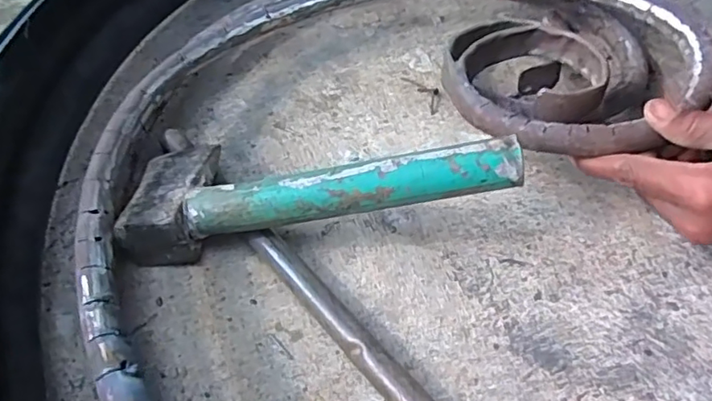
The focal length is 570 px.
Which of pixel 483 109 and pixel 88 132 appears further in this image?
pixel 88 132

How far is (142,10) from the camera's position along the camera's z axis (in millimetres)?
553

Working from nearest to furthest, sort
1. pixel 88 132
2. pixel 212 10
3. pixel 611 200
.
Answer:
pixel 611 200 → pixel 88 132 → pixel 212 10

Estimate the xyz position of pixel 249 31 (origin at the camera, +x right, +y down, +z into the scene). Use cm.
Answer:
(-9.4, -14.9, 49.9)

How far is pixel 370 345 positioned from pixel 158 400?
12.7cm

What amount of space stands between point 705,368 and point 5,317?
39.4 cm

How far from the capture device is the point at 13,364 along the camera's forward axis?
11.41 inches

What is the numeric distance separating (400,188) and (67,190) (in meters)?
0.275

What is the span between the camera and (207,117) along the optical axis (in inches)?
19.60

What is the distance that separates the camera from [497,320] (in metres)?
0.351

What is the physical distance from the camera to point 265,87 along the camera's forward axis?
1.719 ft

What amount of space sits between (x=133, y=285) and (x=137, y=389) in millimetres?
136

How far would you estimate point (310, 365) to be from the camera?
0.335 m

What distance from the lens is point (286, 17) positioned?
0.519 metres

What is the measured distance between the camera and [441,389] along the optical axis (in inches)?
12.69

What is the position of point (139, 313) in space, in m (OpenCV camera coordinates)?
(-0.140, 0.073, 0.362)

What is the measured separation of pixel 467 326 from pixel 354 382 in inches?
3.09

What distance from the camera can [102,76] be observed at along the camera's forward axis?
0.489m

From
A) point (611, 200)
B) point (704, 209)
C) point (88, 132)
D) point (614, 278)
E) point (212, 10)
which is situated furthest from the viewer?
point (212, 10)

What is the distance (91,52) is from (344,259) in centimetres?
29.1

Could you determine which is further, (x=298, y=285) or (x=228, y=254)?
(x=228, y=254)

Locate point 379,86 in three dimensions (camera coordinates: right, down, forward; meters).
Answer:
(0.021, -0.104, 0.519)

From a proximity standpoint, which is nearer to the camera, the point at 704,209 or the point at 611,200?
the point at 704,209
